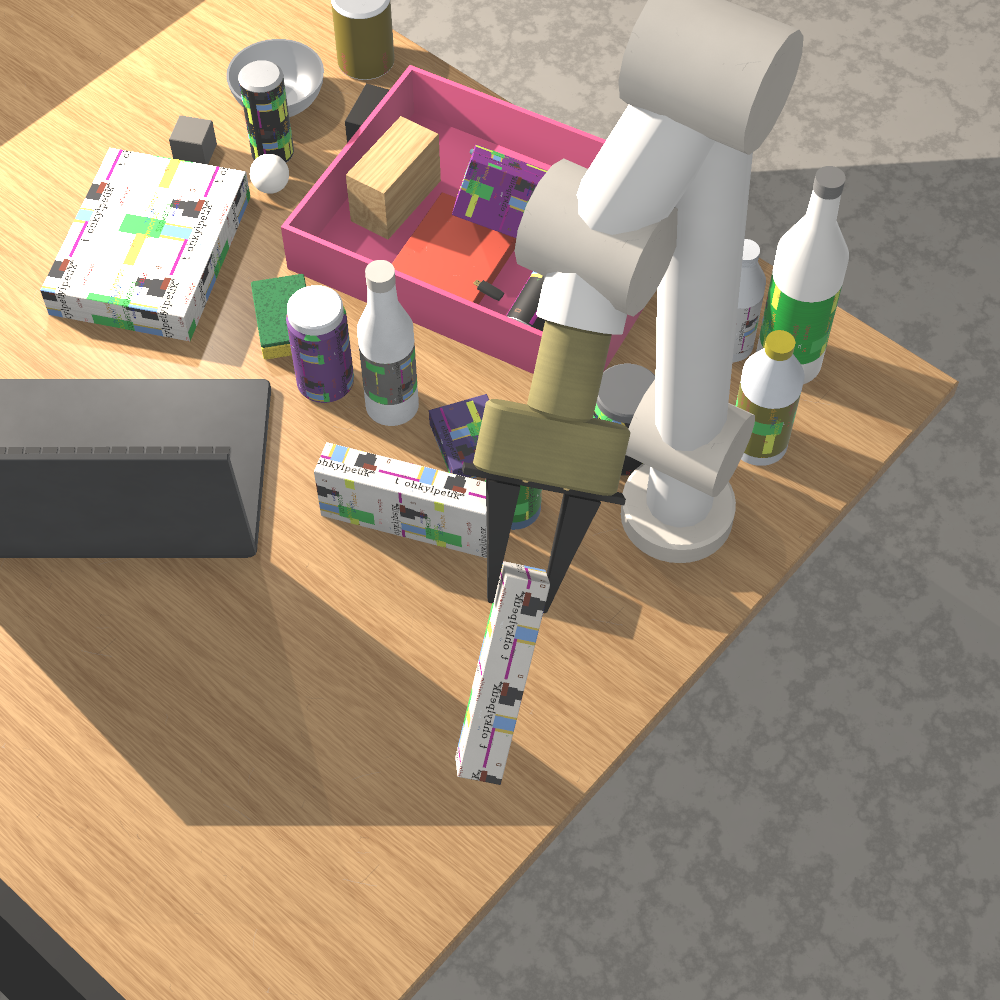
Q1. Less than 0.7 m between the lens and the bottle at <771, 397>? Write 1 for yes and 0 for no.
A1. 0

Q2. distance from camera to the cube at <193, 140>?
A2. It's about 2.11 m away.

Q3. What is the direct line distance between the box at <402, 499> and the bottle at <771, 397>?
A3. roughly 0.40 m

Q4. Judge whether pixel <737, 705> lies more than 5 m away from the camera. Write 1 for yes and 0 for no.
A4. 0

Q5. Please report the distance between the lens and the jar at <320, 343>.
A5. Around 1.85 m.

